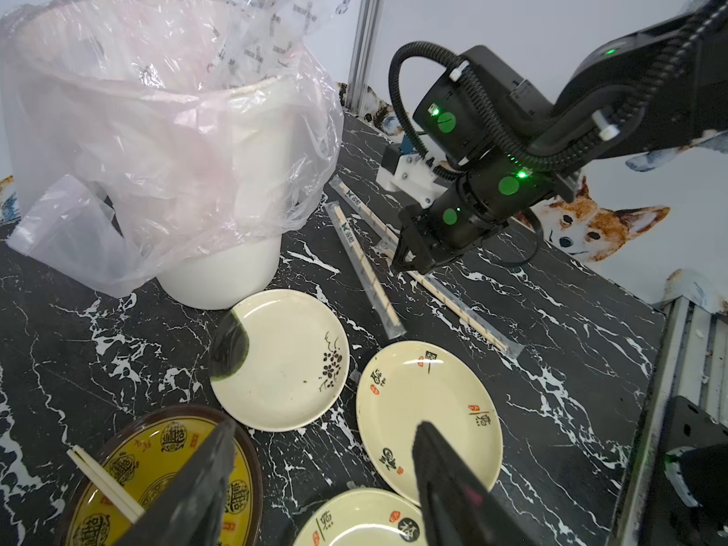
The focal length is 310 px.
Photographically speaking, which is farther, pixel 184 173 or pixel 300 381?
pixel 300 381

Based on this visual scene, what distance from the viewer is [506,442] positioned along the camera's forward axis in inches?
13.67

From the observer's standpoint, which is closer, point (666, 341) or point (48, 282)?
point (48, 282)

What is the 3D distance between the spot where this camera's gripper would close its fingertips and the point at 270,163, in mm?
196

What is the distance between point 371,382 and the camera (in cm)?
33.6

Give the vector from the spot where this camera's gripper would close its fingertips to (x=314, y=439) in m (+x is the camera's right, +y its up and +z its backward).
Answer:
(-0.039, -0.104, -0.204)

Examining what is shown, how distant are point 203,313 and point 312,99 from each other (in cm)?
25.6

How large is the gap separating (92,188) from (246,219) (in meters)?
0.102

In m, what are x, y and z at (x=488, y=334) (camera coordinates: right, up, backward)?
(0.156, -0.074, -0.418)

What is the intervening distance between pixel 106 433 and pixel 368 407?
0.249 metres

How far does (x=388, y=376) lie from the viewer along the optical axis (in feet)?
1.151

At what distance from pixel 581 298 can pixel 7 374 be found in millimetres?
717

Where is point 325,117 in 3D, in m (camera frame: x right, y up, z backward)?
(-0.034, 0.122, -0.251)

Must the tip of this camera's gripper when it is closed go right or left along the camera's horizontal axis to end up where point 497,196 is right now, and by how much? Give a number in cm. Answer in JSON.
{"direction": "right", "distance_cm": 11.7}

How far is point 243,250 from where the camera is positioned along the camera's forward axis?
0.290m

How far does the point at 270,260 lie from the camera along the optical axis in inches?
13.79

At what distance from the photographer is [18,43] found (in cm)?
16.1

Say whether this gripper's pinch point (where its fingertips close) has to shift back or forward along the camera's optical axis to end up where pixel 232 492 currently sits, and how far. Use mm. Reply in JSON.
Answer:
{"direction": "back", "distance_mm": 20}

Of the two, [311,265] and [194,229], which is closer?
[194,229]

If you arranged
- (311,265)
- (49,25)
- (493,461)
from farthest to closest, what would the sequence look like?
(311,265)
(493,461)
(49,25)

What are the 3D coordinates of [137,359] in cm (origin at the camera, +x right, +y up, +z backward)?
(-24.1, -8.7, -29.9)

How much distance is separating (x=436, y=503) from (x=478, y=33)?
675 mm

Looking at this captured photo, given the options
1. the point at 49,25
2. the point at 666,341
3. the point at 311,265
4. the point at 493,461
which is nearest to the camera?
the point at 49,25

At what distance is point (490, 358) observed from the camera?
40.3cm

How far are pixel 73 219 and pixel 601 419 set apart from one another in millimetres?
542

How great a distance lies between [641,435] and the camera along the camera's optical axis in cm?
39.1

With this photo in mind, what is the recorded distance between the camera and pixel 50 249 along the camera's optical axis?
0.579ft
